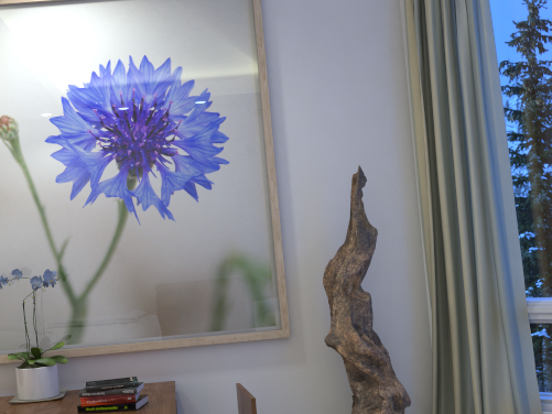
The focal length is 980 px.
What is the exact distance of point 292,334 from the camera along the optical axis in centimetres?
396

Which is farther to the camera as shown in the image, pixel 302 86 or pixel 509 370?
pixel 302 86

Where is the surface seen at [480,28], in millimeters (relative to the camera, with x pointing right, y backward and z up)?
(782, -3790, 686)

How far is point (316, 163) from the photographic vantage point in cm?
399

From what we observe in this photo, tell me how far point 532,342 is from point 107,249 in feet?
5.53

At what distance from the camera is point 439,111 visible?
3862 millimetres

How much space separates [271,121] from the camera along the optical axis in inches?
156

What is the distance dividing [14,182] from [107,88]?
53 cm

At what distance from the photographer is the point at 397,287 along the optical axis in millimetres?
4016

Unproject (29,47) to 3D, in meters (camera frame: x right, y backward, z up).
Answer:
(-0.99, -3.86, 0.64)

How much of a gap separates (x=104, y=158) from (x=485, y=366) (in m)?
1.69

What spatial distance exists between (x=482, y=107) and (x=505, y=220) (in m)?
0.44

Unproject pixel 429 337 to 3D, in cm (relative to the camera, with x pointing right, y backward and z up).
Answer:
(62, -402, -53)

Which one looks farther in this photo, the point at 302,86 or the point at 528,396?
the point at 302,86

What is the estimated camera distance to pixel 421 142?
3.96 metres

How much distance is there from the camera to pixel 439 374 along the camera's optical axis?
3966 mm

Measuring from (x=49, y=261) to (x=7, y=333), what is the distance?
328 millimetres

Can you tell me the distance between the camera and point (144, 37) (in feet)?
12.8

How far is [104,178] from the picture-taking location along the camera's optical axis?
153 inches

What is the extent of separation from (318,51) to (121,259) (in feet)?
3.83
